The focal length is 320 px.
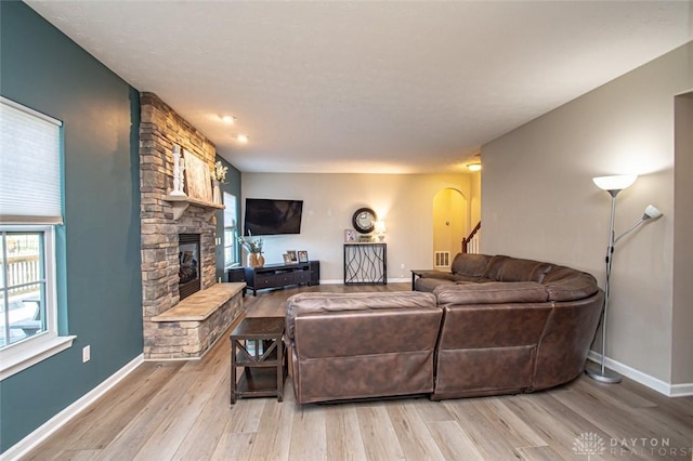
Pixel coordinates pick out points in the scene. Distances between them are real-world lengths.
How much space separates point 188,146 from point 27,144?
2170 millimetres

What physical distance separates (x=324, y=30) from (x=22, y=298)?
2.55 metres

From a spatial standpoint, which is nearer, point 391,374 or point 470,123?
point 391,374

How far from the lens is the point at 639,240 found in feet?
8.93

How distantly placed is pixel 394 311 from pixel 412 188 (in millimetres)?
5899

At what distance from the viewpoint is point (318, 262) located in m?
7.53

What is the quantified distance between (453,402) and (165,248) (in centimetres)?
309

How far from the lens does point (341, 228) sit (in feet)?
25.1

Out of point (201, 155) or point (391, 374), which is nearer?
point (391, 374)

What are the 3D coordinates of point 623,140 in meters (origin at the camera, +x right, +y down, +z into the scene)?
(2.51, -0.82, 2.88)

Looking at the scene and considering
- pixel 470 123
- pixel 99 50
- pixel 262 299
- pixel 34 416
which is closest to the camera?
pixel 34 416

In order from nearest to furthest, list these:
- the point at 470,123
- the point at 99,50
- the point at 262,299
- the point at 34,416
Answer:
the point at 34,416 → the point at 99,50 → the point at 470,123 → the point at 262,299

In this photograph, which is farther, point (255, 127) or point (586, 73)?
point (255, 127)

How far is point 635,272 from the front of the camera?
276cm

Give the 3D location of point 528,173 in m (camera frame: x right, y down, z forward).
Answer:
(2.38, -0.74, 4.13)

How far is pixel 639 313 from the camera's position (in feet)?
8.95

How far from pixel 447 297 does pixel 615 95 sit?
255 cm

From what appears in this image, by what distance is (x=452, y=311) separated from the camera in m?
2.23

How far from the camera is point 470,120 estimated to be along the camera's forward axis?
3.96 m

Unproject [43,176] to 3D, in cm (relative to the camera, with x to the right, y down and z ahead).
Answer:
(-196, -35, 205)

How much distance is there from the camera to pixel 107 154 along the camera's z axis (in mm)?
2695

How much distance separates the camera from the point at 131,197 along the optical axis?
3025 mm

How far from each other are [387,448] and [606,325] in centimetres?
253
